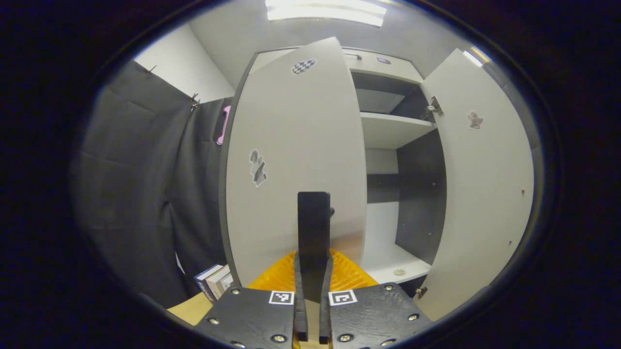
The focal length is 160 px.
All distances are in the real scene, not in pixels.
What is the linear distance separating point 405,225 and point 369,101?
52.7 centimetres

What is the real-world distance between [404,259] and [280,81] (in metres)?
0.626

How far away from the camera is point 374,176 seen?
0.548 m

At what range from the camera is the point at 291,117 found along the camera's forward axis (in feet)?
0.647

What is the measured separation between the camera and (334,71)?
0.184m

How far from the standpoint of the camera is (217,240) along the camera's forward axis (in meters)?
0.738

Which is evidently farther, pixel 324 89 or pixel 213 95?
pixel 213 95

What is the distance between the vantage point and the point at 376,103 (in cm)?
48.1

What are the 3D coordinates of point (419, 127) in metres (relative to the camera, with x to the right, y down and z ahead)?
(0.283, -0.144, 0.308)

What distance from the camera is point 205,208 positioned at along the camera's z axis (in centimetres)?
75.1

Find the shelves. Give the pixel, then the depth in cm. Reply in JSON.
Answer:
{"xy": [392, 129], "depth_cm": 34.3}

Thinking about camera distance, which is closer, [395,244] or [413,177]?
[413,177]

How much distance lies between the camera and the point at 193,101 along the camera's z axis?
85.8 centimetres

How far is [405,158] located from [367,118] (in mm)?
299

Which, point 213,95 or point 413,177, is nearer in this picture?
point 413,177

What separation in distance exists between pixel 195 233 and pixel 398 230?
1.091 meters

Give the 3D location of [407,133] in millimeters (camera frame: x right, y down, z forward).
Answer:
(277, -141, 358)

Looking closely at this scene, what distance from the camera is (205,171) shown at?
78.5cm
